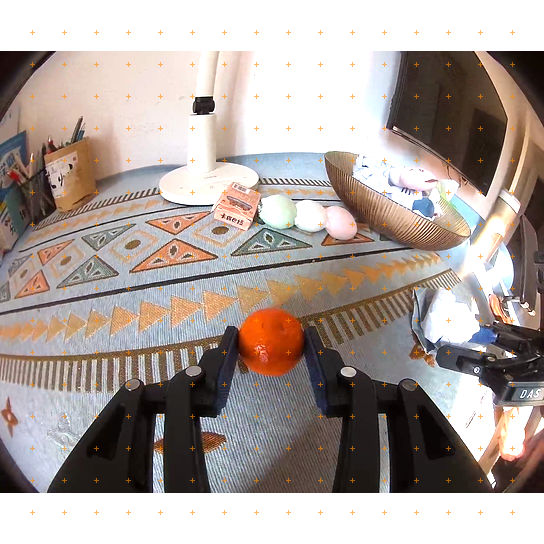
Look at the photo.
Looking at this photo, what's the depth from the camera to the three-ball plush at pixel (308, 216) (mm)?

217 mm

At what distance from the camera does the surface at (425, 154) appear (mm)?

458 mm

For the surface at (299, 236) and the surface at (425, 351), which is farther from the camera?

The surface at (299, 236)

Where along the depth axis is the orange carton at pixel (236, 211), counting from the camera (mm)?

206 mm

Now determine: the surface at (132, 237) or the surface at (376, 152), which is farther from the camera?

The surface at (376, 152)

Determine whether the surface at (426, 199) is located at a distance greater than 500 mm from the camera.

No

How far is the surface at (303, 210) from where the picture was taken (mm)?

221 mm

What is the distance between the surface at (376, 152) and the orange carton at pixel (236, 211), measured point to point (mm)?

471 mm

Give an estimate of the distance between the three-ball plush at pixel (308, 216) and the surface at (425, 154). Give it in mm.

635 mm

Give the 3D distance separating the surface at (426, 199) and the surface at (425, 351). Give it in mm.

207 mm

